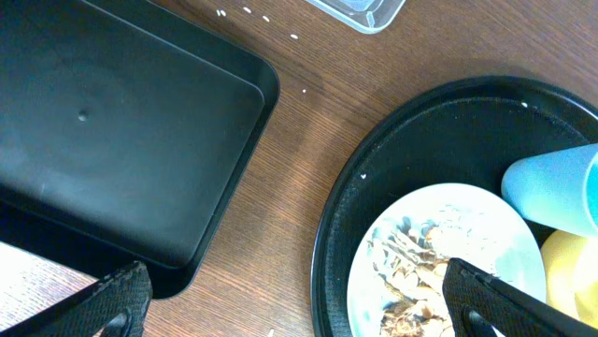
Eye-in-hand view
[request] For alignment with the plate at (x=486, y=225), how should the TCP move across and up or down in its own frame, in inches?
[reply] right by 6.9 inches / down by 3.9 inches
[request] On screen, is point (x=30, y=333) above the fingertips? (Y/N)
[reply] N
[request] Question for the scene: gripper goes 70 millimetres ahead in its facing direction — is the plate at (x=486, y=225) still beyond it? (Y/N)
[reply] Y
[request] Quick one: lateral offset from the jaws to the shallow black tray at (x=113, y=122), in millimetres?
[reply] left by 149 millimetres
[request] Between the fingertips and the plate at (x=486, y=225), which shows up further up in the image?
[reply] the plate at (x=486, y=225)
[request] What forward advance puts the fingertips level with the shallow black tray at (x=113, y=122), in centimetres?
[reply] 16.3 centimetres
